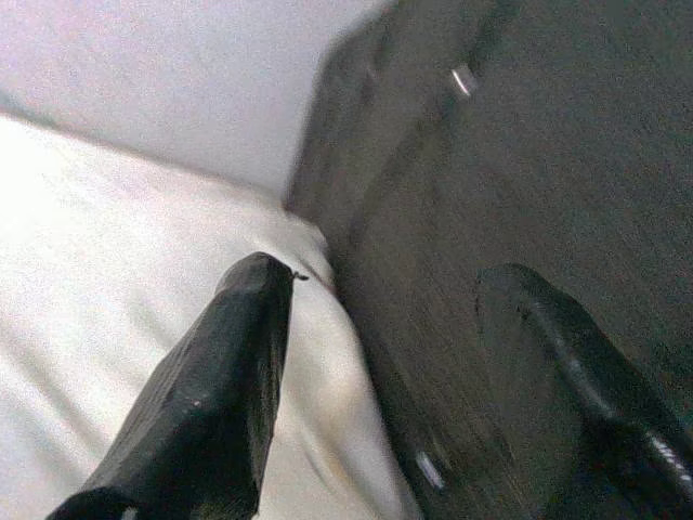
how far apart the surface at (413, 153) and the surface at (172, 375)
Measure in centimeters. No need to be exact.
29 cm.
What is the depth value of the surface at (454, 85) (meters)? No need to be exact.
0.30 m.
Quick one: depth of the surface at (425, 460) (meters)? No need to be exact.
0.22 m.
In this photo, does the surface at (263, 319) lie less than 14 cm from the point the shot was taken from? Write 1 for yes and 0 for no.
1
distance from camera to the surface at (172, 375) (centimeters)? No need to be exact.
6 cm.
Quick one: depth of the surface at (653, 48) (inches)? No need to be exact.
6 in.
